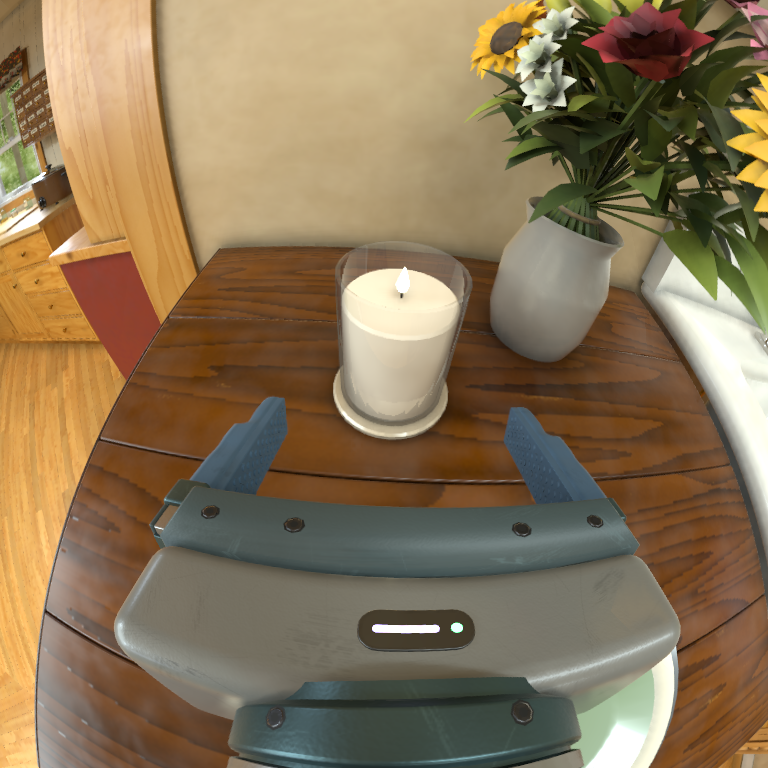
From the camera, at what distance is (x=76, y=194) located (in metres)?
0.447

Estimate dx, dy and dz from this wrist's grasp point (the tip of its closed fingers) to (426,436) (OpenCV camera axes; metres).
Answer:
(0.029, 0.026, 0.115)

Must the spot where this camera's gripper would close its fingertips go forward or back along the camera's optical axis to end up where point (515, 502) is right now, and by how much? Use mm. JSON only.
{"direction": "forward", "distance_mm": 79}

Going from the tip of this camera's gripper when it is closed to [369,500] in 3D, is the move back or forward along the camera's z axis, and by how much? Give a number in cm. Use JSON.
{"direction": "forward", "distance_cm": 7.7}

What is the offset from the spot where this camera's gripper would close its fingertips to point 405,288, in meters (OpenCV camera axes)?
(0.007, -0.081, 0.053)

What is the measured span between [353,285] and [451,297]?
7.1 centimetres

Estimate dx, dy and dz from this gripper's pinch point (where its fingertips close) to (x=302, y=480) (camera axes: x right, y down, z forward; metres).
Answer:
(-0.069, 0.056, 0.083)

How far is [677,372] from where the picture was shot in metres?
0.358

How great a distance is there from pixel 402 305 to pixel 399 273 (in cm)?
4.1

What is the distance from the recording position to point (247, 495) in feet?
0.242

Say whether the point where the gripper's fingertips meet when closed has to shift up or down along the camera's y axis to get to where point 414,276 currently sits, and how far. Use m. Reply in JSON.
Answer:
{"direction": "up", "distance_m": 0.100}

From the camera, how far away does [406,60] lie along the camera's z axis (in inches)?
10.59

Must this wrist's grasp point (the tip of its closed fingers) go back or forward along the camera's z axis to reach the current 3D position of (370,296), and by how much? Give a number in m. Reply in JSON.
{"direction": "forward", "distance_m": 0.063}

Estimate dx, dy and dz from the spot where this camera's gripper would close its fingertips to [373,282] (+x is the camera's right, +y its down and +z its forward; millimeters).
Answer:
(-14, -92, 74)

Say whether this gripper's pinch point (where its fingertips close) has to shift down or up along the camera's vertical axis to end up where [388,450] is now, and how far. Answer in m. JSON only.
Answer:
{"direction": "down", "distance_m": 0.036}

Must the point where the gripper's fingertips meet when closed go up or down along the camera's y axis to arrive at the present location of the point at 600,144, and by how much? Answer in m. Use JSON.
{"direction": "up", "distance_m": 0.183}

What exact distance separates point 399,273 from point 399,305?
0.041 m

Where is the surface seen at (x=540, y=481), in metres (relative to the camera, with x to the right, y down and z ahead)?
(0.061, 0.038, 0.118)

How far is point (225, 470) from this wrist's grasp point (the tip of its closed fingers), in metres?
0.086

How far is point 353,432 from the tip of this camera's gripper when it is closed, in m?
0.120
